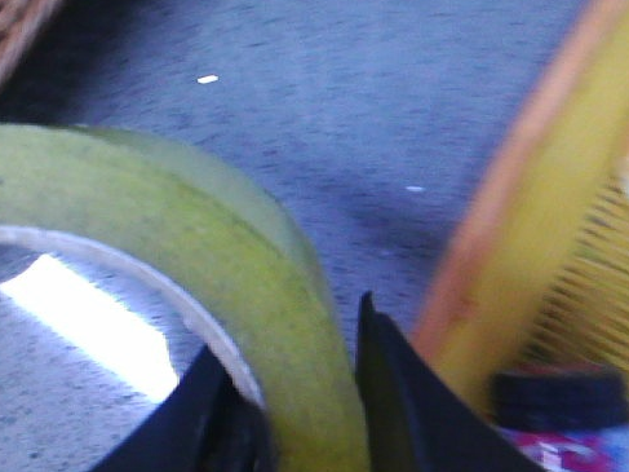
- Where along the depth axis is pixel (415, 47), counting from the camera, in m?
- 0.296 m
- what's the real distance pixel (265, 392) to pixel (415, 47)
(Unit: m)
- 0.230 m
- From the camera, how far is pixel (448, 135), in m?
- 0.290 m
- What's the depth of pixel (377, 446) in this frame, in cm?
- 10.7 cm
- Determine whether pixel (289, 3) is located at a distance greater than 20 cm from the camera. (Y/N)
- Y
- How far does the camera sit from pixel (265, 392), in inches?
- 4.0 in
